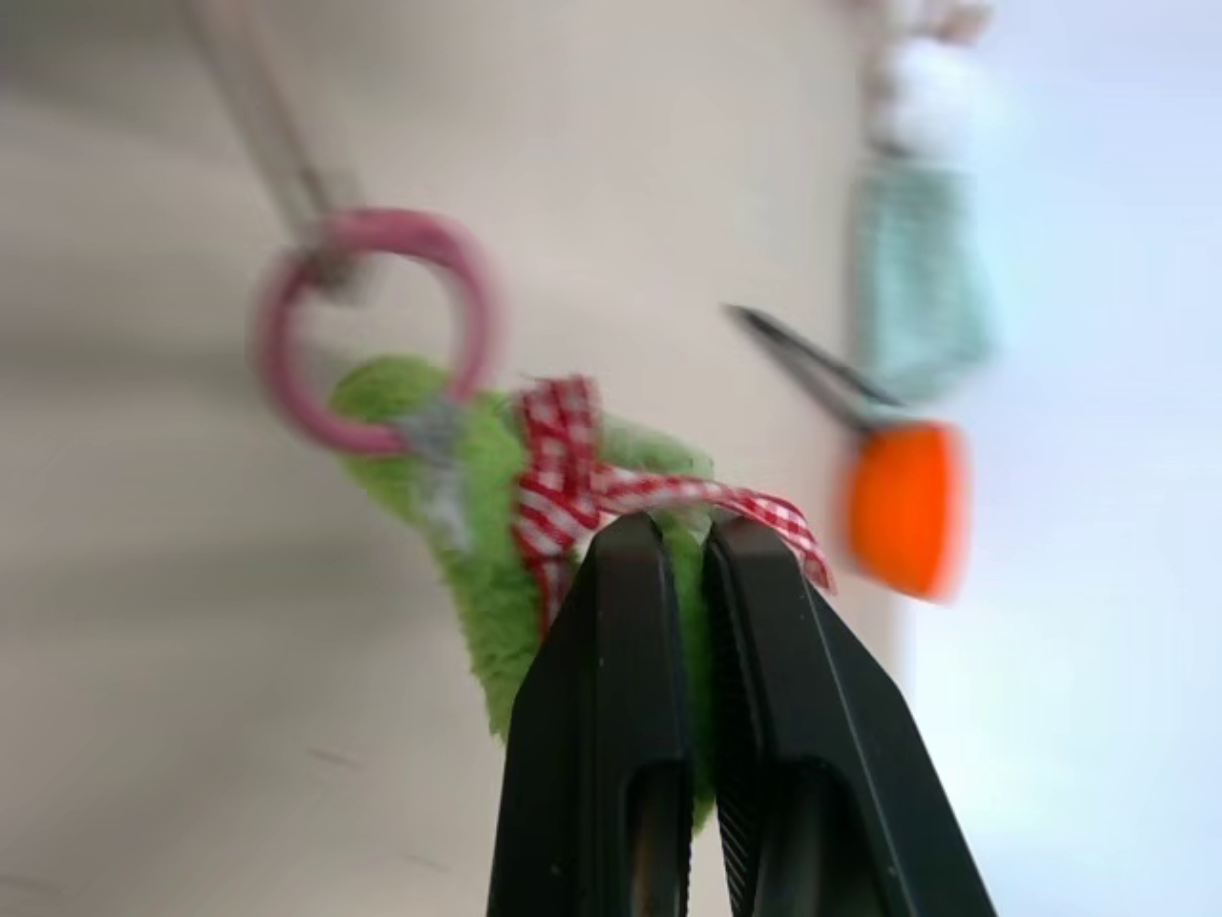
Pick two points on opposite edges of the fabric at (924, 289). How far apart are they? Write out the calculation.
Real span ≈ 15.4 cm
Edge pixels: (924, 165), (924, 402)
Apparent span = 402 − 165 = 237 px
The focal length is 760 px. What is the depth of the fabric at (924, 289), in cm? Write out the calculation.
Distance from the camera = focal length × real span / apparent span = 760 × 15.4 / 237 = 49.4 cm
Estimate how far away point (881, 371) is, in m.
0.471
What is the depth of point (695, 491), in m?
0.098
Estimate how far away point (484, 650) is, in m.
0.091
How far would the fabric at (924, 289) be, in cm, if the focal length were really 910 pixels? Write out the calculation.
Distance from the camera = focal length × real span / apparent span = 910 × 15.4 / 237 = 59.1 cm
